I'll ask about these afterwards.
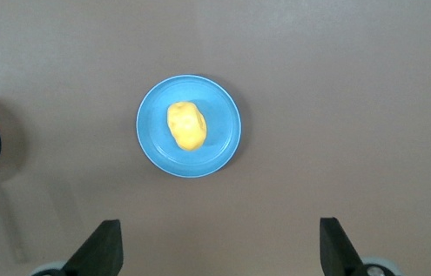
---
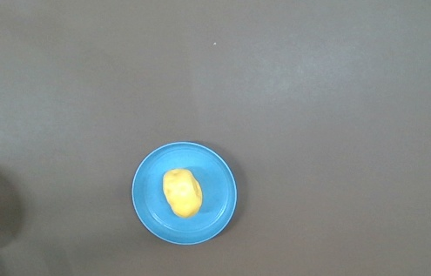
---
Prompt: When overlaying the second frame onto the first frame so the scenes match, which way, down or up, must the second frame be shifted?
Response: up

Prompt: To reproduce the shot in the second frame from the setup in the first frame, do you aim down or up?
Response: up

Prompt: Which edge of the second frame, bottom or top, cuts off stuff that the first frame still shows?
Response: bottom

